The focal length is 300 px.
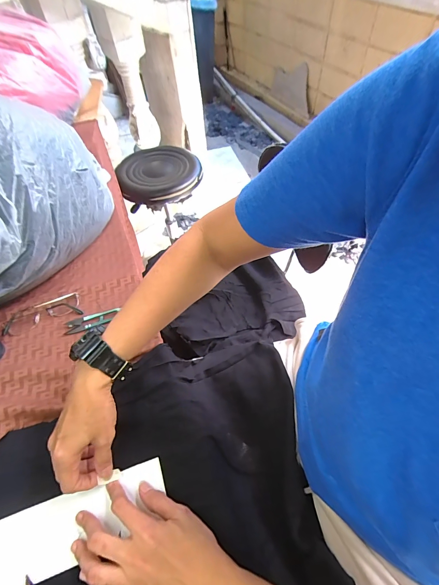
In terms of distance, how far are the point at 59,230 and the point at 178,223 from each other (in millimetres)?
1068

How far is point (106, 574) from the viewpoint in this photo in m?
0.291

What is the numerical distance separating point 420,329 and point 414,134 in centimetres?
13.0

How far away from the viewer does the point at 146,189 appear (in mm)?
991

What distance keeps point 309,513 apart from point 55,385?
16.06 inches

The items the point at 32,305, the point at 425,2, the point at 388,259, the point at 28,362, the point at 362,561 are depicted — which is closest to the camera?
the point at 388,259

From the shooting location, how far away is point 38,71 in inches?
28.57

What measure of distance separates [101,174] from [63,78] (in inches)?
13.22

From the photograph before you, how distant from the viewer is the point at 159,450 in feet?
1.264

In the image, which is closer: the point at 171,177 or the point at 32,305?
the point at 32,305

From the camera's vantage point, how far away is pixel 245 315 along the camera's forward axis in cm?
65.2

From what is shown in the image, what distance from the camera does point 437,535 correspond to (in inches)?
8.45

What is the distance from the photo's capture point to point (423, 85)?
0.164 metres

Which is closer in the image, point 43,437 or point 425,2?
point 43,437

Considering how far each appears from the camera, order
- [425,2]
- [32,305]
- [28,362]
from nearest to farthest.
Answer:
[28,362] < [32,305] < [425,2]

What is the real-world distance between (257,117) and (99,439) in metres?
2.418

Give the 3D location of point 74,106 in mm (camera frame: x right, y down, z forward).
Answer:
(-411, -525, 839)

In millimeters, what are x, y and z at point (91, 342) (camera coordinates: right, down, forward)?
(-142, 56, 328)

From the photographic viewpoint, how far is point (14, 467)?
1.261 ft

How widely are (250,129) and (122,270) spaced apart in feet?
6.418

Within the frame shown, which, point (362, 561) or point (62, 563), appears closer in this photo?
point (62, 563)

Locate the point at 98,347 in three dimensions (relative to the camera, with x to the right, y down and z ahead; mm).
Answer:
(-134, 60, 327)

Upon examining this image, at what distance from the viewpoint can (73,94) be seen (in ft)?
2.702
